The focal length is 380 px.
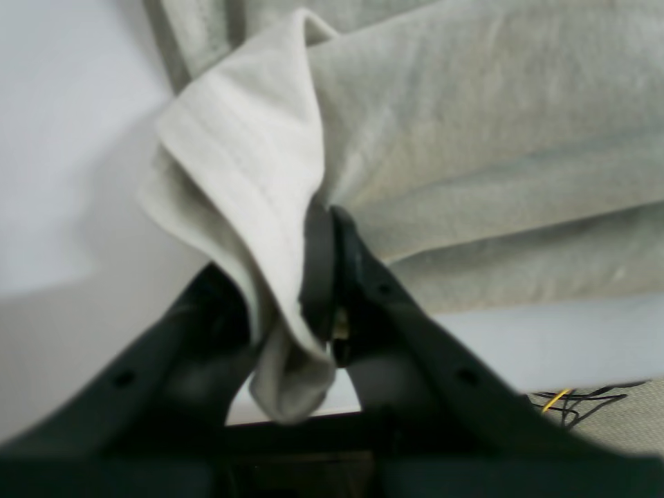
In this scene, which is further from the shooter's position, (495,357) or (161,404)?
(495,357)

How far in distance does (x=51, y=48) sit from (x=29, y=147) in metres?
0.033

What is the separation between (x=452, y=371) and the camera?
6.4cm

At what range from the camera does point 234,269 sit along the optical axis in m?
0.088

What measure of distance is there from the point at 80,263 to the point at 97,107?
5.4cm

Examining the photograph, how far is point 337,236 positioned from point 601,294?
0.082m

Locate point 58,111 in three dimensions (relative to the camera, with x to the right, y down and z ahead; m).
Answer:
(-0.087, -0.044, 0.113)

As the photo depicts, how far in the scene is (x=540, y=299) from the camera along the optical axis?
0.120 metres

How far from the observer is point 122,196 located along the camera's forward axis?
0.119 m

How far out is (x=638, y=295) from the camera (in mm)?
117

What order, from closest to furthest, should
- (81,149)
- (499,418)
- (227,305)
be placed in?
(499,418), (227,305), (81,149)

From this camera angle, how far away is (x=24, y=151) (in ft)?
0.385

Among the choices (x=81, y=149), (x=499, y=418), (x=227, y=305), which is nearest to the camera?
(x=499, y=418)

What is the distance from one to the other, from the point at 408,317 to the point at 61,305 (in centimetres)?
12.9

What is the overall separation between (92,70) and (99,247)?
5.7 cm

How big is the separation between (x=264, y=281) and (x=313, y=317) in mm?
16

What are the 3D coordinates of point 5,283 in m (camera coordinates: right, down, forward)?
(-0.124, 0.013, 0.132)

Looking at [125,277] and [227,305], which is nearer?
[227,305]

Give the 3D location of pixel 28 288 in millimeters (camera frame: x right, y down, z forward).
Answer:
(-114, 15, 131)

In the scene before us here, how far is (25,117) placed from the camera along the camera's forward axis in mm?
114

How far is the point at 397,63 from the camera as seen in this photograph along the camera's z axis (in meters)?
0.105

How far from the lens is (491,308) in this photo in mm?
122

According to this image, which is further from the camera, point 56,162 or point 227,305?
point 56,162
